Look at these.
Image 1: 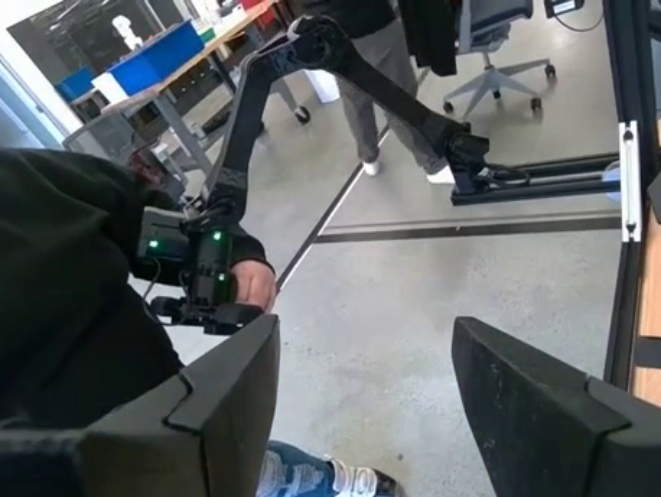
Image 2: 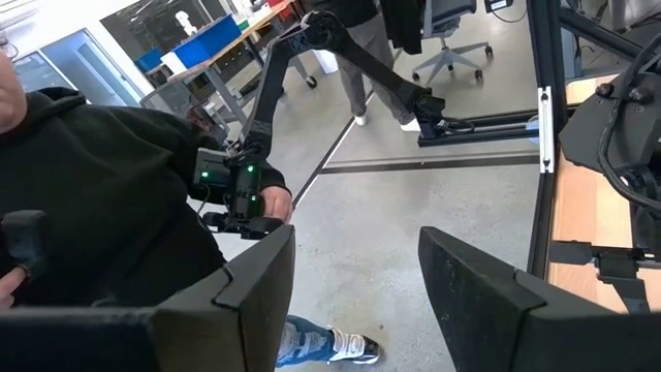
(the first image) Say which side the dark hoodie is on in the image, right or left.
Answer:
Left.
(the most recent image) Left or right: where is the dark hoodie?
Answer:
Left.
